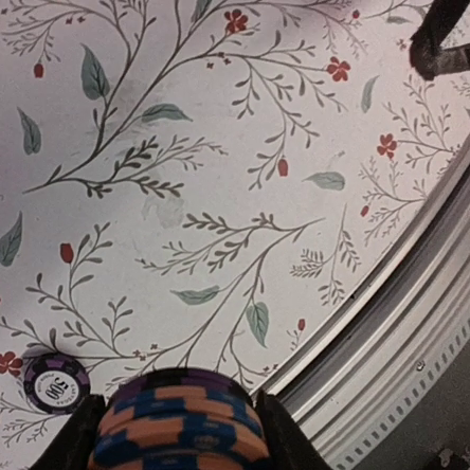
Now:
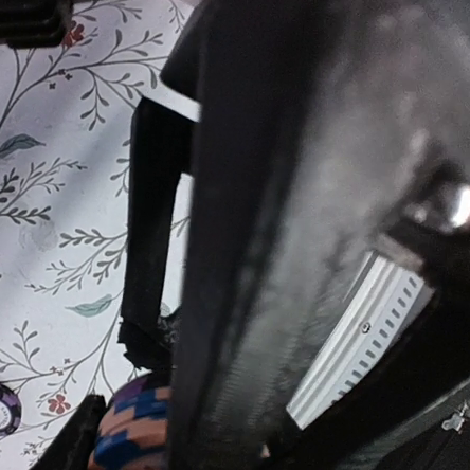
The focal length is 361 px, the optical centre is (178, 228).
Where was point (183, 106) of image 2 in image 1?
[323, 122]
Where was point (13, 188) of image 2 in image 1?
[149, 156]
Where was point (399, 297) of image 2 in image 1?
[451, 343]
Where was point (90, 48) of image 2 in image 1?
[251, 40]
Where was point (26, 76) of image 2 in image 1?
[186, 49]
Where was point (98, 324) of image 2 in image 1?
[198, 314]
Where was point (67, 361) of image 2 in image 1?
[153, 347]
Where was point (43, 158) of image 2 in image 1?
[188, 133]
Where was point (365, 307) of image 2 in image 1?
[424, 345]
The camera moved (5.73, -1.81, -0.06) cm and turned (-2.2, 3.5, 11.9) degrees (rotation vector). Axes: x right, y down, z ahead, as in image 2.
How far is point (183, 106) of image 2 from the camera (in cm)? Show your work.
Same point in image 1: (323, 122)
Lens distortion: too large to triangulate
Depth by eye ≈ 20.6 cm
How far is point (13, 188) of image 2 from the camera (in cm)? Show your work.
Same point in image 1: (149, 156)
Lens distortion: too large to triangulate
Depth by eye ≈ 18.7 cm
